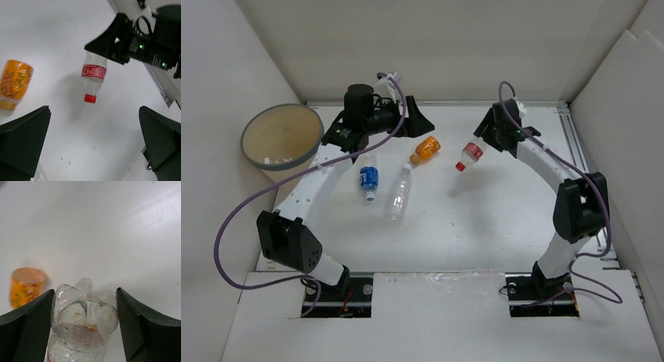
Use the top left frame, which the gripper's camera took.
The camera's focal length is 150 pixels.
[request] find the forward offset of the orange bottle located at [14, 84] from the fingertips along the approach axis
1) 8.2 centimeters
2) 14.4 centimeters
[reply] 2
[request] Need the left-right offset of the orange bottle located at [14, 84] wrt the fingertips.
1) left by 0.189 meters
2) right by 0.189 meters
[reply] 1
